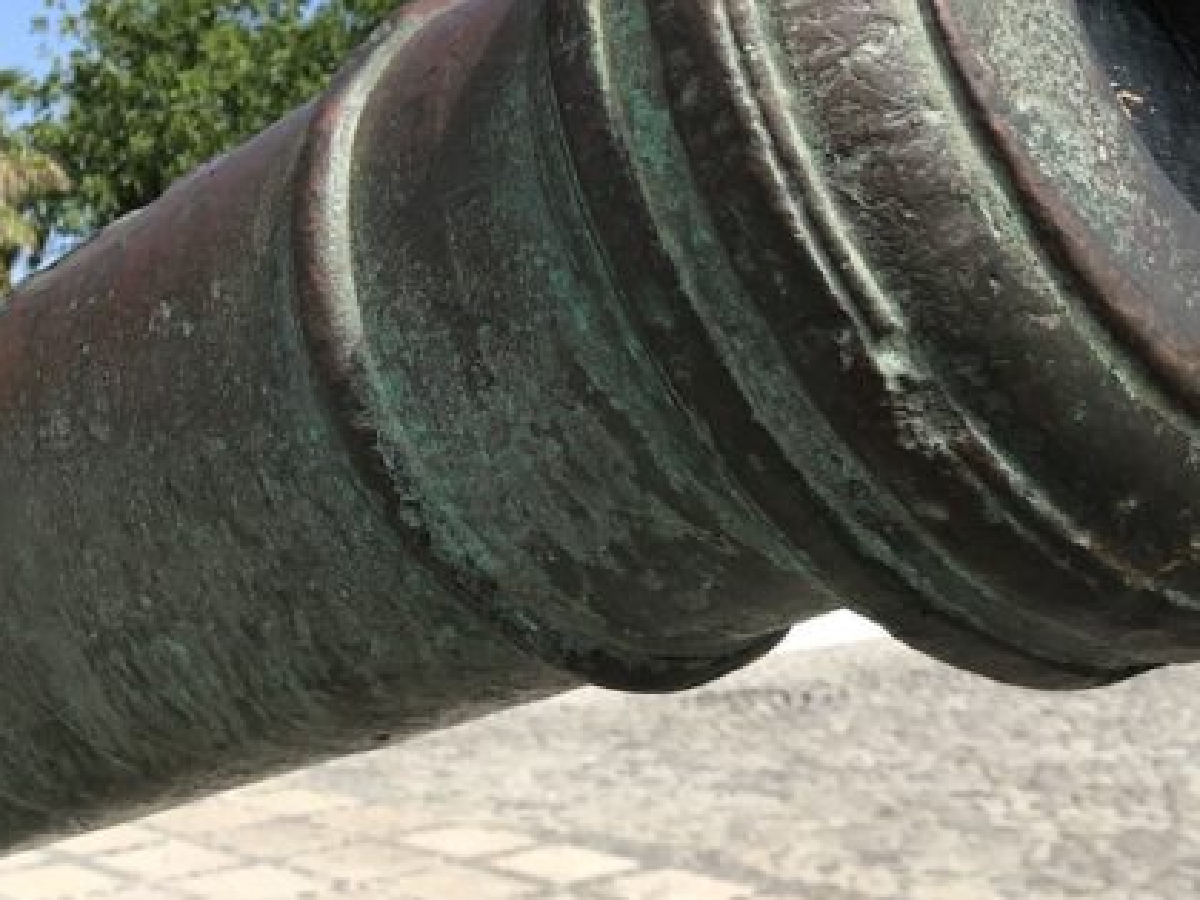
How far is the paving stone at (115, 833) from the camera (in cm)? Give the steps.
Opposite edges: (53, 848), (163, 823)
Physical size ≈ 32.7 cm
Size in pixels = √((163 − 53)² + (848 − 823)²) = 113 px
Focal length ≈ 2050 px
Distance = focal length × physical size ÷ size in pixels = 2050 × 32.7 ÷ 113 = 593.2 cm
